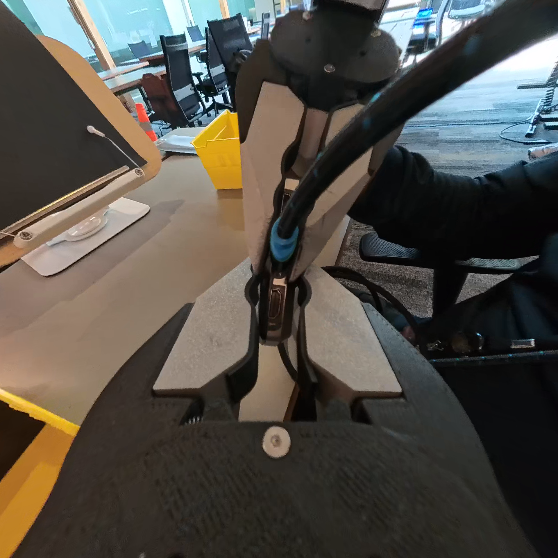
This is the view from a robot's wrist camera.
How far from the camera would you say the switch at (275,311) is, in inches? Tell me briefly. From the lens, the switch at (275,311) is about 4.4in away.
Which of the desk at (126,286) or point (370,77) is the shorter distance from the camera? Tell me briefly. Of the desk at (126,286) and point (370,77), the lower depth value goes to point (370,77).
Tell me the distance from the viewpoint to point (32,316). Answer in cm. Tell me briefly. Point (32,316) appears at a camera distance of 34.6cm.
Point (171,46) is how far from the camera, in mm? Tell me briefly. In camera coordinates, point (171,46) has a depth of 2101mm.
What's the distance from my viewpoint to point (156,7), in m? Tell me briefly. Point (156,7) lies at roughly 4.804m from the camera.
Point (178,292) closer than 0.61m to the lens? Yes.
